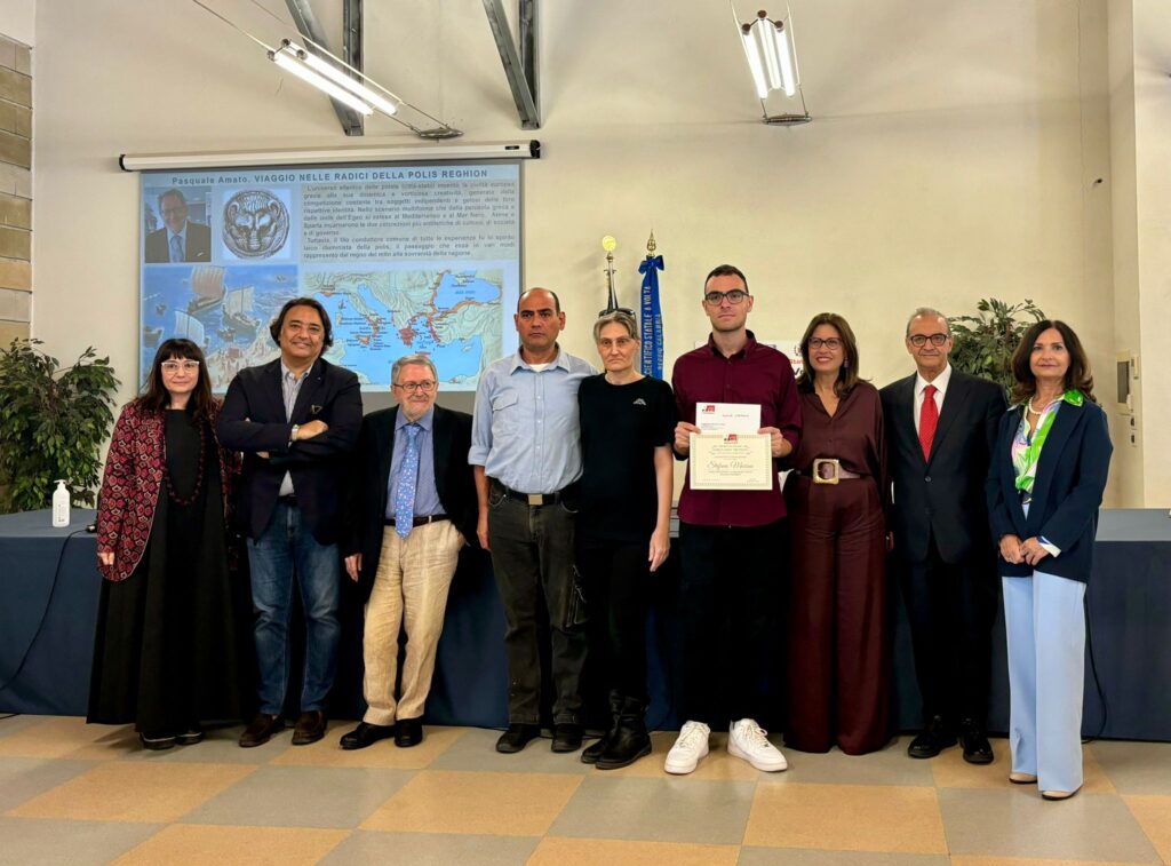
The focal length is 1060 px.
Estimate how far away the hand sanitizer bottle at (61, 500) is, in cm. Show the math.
Edge pixels: (61, 479), (61, 528)
Actual span ≈ 20.4 cm
Span in pixels = 528 - 479 = 49 px
Distance from the camera = focal length · actual span / span in pixels = 1060 · 20.4 / 49 = 441.3 cm
